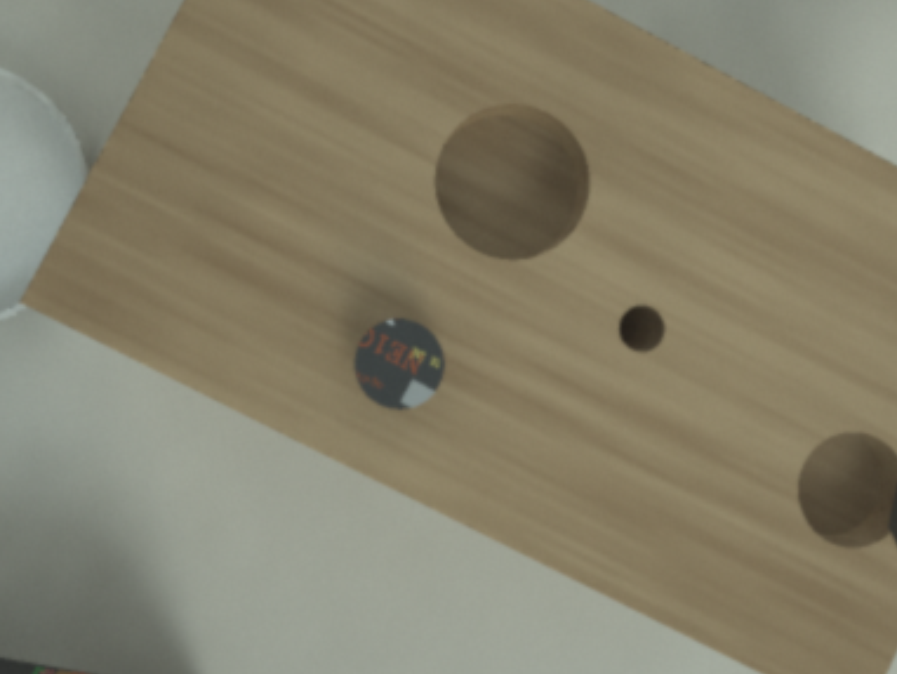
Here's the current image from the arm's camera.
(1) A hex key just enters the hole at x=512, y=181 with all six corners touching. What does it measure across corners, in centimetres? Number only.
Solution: 2.6
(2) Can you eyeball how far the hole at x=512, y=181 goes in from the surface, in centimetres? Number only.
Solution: 1.2
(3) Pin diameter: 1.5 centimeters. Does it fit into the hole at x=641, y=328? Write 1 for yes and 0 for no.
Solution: 0
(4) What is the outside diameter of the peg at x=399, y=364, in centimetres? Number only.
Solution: 1.4
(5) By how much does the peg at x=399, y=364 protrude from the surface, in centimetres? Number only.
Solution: 0.6
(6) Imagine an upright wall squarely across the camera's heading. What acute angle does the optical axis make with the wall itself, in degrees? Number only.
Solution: 4
